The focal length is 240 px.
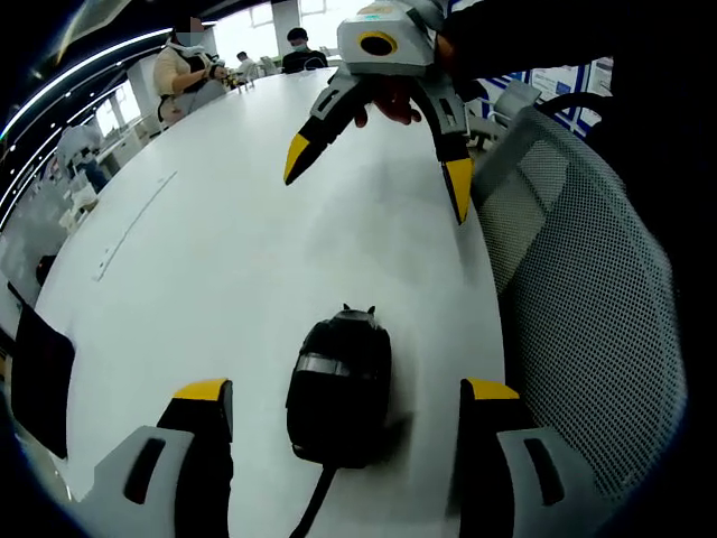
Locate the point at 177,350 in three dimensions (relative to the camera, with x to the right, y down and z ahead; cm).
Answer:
(-17.3, 7.8, 17.7)

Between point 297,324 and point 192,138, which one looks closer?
point 297,324

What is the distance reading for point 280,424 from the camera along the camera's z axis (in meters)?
0.145

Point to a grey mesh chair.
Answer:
(595, 281)

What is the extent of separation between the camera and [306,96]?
63.5 cm

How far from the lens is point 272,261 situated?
0.233 meters

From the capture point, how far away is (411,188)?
0.292 meters

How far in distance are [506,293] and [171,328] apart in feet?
1.202

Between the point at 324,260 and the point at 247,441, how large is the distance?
18.0cm

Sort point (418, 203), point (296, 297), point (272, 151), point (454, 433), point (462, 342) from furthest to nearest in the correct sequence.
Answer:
point (272, 151), point (418, 203), point (296, 297), point (462, 342), point (454, 433)

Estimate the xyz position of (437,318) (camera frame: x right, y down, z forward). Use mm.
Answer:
(73, 41, 191)

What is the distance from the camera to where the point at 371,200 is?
0.280m

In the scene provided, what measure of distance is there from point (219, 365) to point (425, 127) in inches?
21.30

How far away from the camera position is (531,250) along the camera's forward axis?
20.0 centimetres

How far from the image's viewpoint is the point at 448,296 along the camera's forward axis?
203mm

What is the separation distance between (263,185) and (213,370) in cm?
25.8

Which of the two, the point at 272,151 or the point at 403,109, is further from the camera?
the point at 272,151

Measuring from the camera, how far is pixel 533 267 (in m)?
0.193

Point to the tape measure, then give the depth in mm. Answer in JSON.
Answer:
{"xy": [340, 383], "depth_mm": 85}
